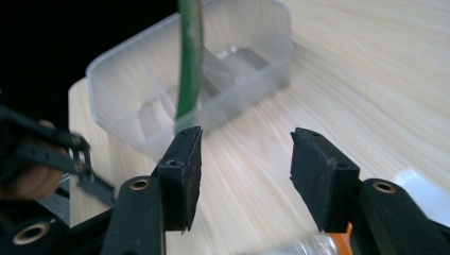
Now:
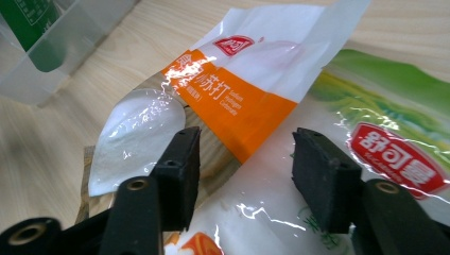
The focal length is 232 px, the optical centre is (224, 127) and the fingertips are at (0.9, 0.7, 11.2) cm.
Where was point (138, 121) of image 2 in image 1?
out of view
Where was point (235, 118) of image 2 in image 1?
out of view
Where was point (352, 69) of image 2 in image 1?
out of view
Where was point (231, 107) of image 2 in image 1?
out of view
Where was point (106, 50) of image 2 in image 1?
[238, 131]
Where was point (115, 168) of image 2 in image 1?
out of view
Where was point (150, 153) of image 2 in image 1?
out of view
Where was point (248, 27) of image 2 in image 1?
out of view
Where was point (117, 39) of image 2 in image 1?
[252, 124]
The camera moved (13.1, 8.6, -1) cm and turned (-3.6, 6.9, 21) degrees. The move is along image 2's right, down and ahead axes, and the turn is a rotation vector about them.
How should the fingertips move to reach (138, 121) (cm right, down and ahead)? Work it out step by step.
In image 1: out of view, so can't triangulate
Estimated depth: about 16.0 cm
Right of the camera = (x - centre x) * depth / focal length = (138 - 224) * 16.0 / 232 = -5.9 cm
Down from the camera = (y - centre y) * depth / focal length = (121 - 127) * 16.0 / 232 = -0.4 cm
From the fingertips = (right, down, depth) - fingertips = (-5.9, -0.4, 16.0) - (0.9, 0.7, 11.2) = (-6.8, -1.1, 4.8) cm
Between the fingers? no
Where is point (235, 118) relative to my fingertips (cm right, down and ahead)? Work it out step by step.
In image 1: out of view, so can't triangulate
Estimated depth: about 13.0 cm
Right of the camera = (x - centre x) * depth / focal length = (235 - 224) * 13.0 / 232 = 0.6 cm
Down from the camera = (y - centre y) * depth / focal length = (118 - 127) * 13.0 / 232 = -0.5 cm
From the fingertips = (right, down, depth) - fingertips = (0.6, -0.5, 13.0) - (0.9, 0.7, 11.2) = (-0.3, -1.2, 1.8) cm
Between the fingers? no
